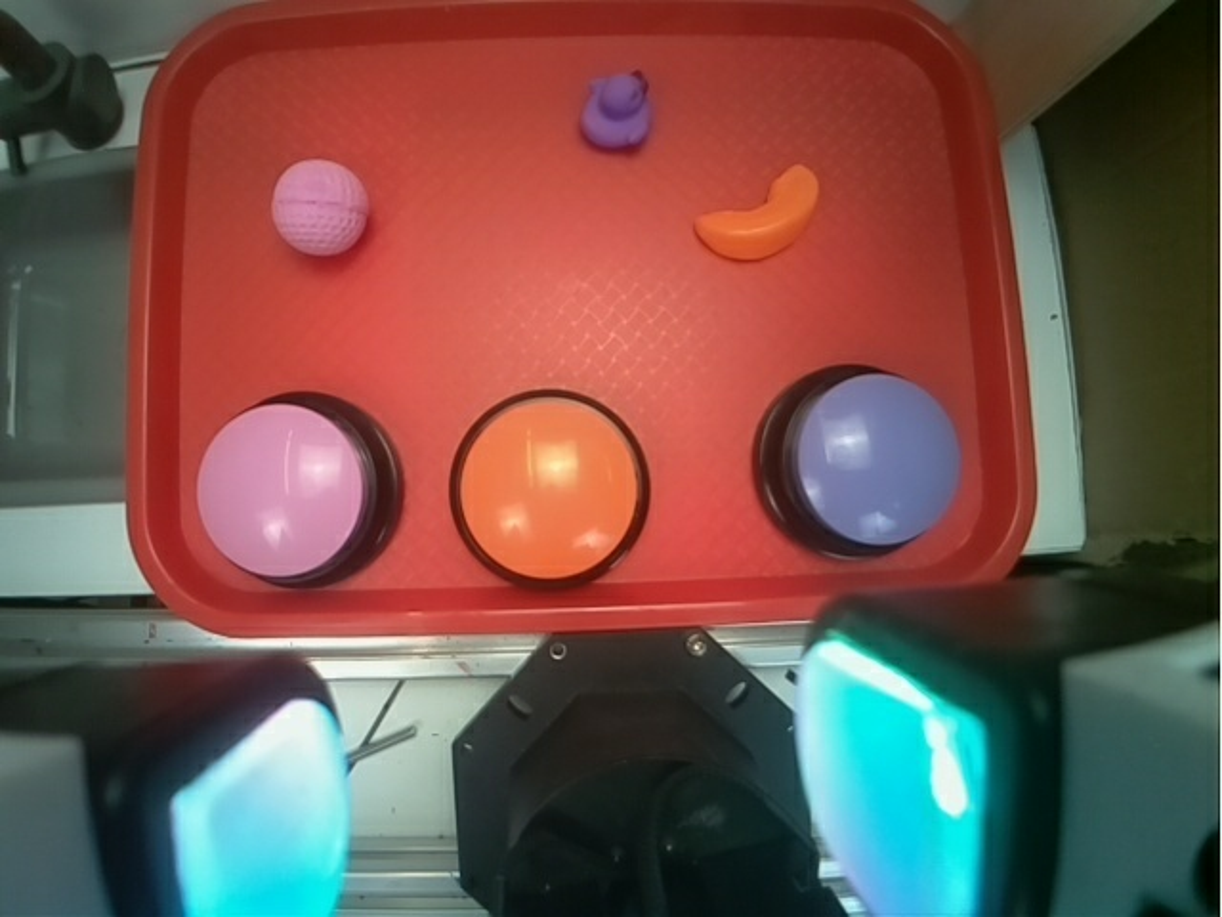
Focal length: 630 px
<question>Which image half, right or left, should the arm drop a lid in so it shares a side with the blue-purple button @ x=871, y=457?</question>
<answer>right</answer>
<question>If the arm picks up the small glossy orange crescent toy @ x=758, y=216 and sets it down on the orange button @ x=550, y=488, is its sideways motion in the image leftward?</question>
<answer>yes</answer>
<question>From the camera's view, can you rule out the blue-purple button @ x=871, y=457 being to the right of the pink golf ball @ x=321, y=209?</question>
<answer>no</answer>
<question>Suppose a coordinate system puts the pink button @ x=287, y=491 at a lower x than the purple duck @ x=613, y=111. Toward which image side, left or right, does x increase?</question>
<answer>right</answer>
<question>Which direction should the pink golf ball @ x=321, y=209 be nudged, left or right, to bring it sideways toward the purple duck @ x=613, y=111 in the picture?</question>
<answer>right</answer>
